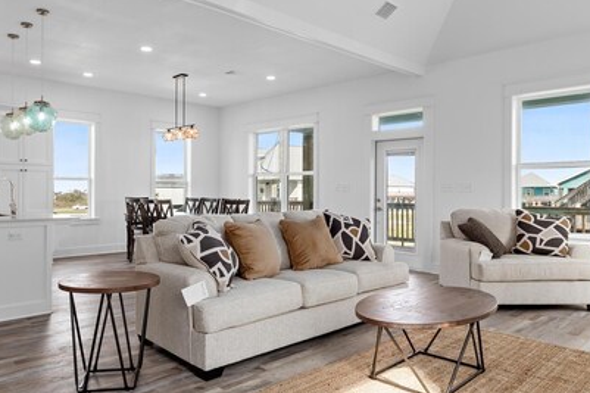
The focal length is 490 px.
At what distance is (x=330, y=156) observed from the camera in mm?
8111

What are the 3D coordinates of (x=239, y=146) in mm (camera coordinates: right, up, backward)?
(-1144, 1003, -9696)

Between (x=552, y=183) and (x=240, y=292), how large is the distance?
14.9 feet

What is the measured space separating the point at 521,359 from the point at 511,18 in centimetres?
403

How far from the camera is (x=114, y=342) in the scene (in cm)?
350

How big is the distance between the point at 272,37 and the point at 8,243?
353cm

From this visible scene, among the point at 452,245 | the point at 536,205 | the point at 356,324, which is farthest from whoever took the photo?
the point at 536,205

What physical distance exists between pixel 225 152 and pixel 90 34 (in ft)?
15.6

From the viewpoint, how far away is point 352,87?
7.81 m

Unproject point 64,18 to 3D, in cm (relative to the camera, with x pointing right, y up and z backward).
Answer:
(-239, 184, -485)

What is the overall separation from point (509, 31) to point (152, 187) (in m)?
6.23

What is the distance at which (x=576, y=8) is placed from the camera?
5.41 metres

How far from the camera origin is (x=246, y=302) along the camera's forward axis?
9.89 ft

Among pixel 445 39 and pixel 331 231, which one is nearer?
pixel 331 231

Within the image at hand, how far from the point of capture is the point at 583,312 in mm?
4760

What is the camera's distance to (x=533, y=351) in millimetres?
3549

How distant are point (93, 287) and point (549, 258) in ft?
14.0

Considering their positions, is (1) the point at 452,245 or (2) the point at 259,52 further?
(2) the point at 259,52

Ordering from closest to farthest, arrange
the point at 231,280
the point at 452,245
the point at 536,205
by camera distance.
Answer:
the point at 231,280
the point at 452,245
the point at 536,205

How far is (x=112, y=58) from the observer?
6359mm

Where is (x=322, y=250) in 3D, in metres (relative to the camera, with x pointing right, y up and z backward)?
(0.22, -0.45, -4.00)

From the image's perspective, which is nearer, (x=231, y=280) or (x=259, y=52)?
(x=231, y=280)

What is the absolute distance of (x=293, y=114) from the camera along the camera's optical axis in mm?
8661
